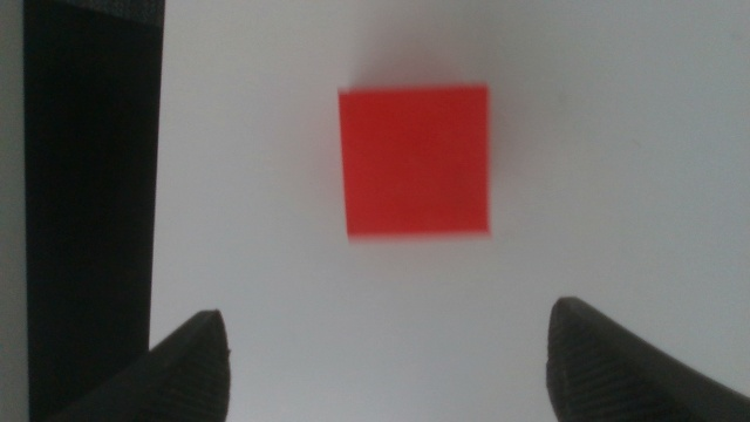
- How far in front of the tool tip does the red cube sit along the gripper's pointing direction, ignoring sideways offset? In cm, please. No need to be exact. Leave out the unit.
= 7
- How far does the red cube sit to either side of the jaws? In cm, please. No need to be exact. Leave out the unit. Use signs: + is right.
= 1
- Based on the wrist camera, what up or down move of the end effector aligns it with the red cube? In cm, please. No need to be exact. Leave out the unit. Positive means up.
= 4
